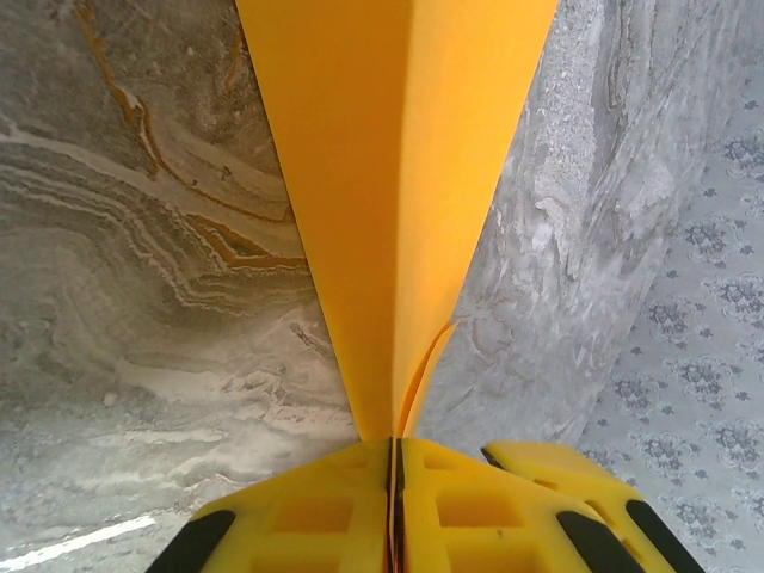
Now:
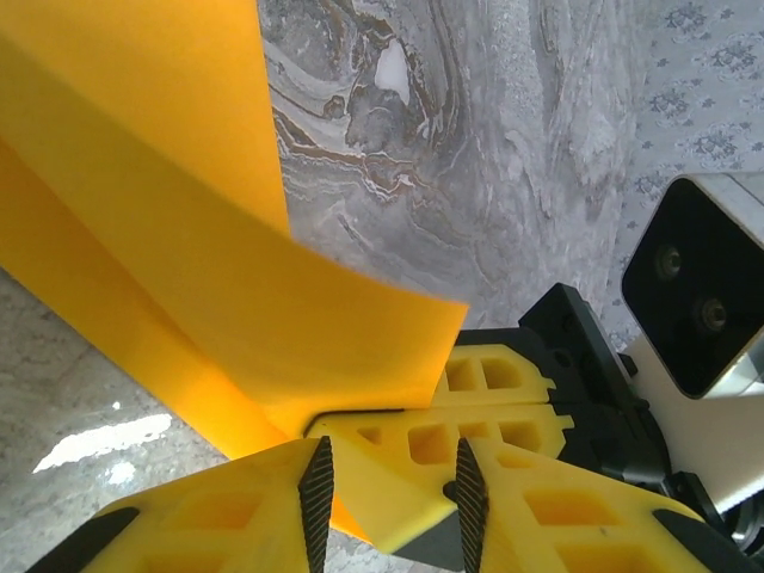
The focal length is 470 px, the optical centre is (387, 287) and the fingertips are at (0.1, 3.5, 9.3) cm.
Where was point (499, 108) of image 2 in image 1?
[534, 176]
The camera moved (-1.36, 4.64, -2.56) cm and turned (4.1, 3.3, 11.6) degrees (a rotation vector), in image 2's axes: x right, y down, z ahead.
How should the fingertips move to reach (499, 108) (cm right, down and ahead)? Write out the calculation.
Match in image 1: (534, 176)
Lens distortion: small
Without the rotation = (534, 176) rotated by (-4.1, -3.3, -11.6) degrees = (482, 189)
Parallax in y = 189 − 108 = 81 px
Pixels from centre = 189 − 287 = -98 px
Depth = (focal length × move down − pixels from centre × move ahead) / parallax = (470 × 4.64 − (-98) × (-2.56)) / 81 = (2180.8 − 250.88) / 81 = 1929.92 / 81 = 23.8 cm
Right of the camera = (x − centre x) × depth / focal length = (499 − 387) × 23.8 / 470 = 5.7 cm
Down from the camera = (y − centre y) × depth / focal length = (108 − 287) × 23.8 / 470 = -9.1 cm
From the fingertips = (right, down, depth) − fingertips = (5.7, -9.1, 23.8) − (0.1, 3.5, 9.3) = (5.6, -12.6, 14.5) cm
Is that point where the fingertips would close? no
